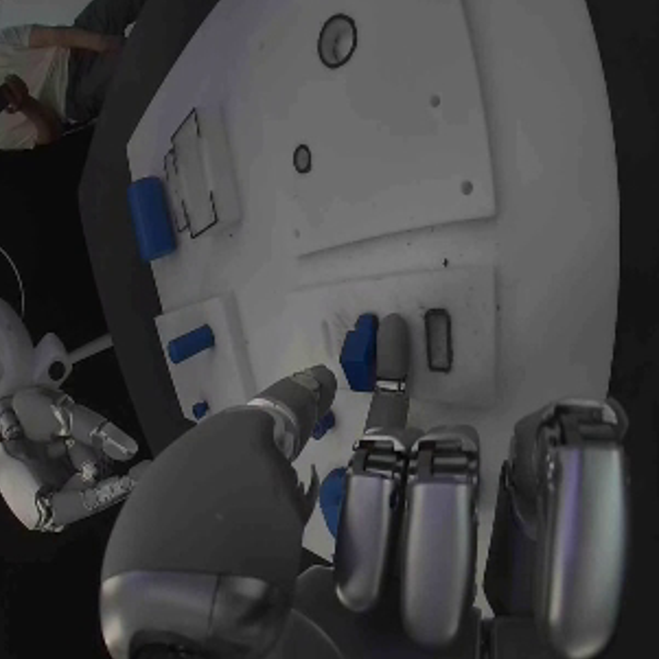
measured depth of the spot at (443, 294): 4.9 in
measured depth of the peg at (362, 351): 5.3 in
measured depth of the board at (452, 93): 4.0 in
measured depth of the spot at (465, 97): 3.9 in
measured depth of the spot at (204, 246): 9.2 in
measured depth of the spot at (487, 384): 4.7 in
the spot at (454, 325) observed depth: 4.9 in
